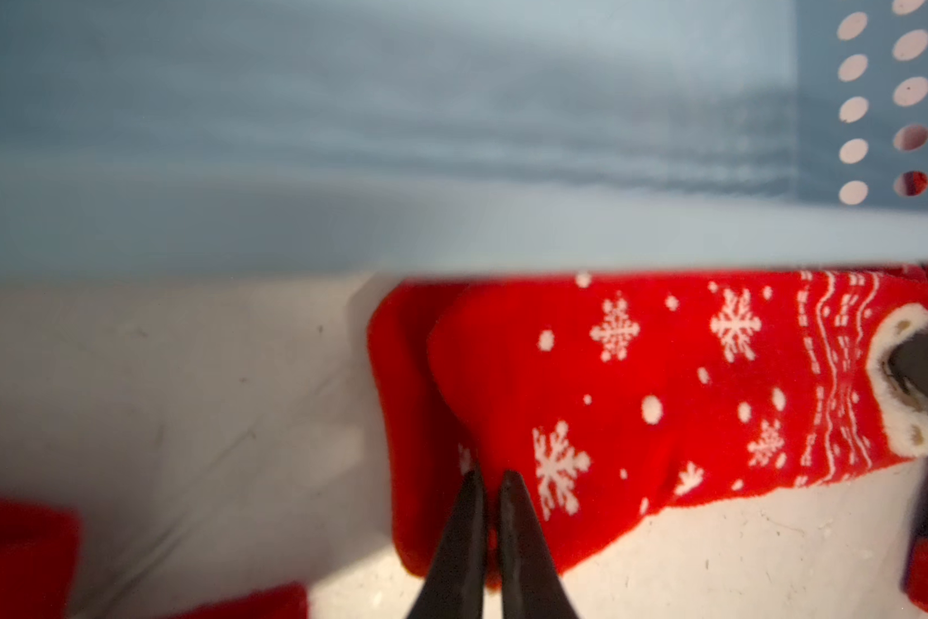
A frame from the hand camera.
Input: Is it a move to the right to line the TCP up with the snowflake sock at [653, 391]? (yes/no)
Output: yes
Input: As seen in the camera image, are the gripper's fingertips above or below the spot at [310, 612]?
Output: The gripper's fingertips appear above the spot at [310, 612] in the camera image.
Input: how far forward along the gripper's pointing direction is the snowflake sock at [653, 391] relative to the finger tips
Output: The snowflake sock at [653, 391] is 29 mm ahead.
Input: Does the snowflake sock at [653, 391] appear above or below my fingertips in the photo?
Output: In the photo, the snowflake sock at [653, 391] is above the fingertips.
